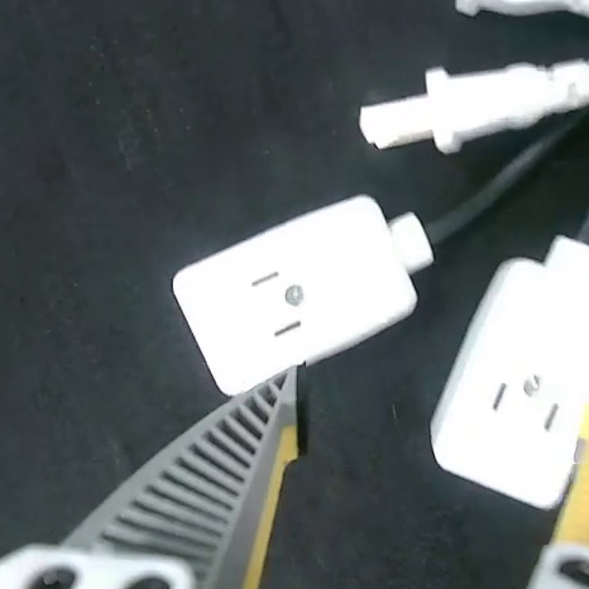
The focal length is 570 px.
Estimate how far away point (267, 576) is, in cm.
15.9
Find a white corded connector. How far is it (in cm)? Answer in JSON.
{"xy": [463, 106], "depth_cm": 11.5}
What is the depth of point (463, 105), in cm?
11.5
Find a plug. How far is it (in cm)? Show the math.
Location: (546, 333)
Endpoints: (484, 485), (585, 246)
Size in pixels = √((585 - 484)² + (485 - 246)²) = 259 px
True size ≈ 5.6 cm
Depth = focal length × true size / size in pixels = 570 × 5.6 / 259 = 12.3 cm
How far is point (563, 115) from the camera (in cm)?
13.2
